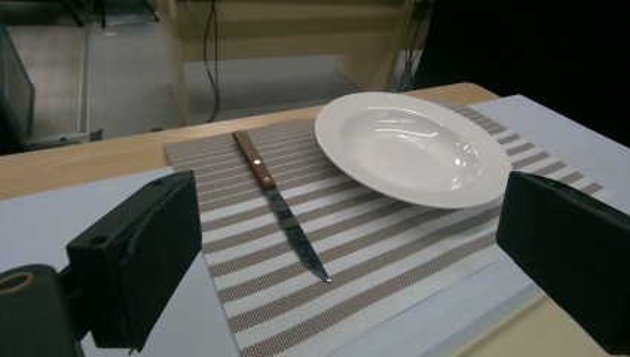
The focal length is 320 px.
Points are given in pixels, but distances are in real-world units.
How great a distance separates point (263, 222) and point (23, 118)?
1.466m

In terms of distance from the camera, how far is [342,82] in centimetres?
215.9

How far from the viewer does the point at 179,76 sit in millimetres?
1450

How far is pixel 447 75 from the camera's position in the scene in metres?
1.115

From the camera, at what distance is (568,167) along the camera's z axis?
1.360 ft

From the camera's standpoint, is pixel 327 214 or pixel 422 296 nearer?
pixel 422 296

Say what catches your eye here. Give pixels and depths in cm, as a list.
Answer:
- plate [412,146]: 39.6 cm
- knife [278,207]: 29.7 cm

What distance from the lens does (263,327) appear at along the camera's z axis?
0.212m

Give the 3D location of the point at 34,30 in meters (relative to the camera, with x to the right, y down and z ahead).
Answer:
(-2.021, -1.069, 2.319)

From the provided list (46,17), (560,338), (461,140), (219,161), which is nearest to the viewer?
(560,338)

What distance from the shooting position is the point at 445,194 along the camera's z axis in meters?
0.302

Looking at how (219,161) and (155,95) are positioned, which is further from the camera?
(155,95)

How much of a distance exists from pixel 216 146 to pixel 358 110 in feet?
0.586

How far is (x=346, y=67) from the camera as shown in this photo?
2.183 metres

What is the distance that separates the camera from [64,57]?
2.047 metres

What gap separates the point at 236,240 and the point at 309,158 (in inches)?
5.49

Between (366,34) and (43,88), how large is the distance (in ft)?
5.796

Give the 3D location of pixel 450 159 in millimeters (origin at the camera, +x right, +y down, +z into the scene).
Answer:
(161, -21, 375)
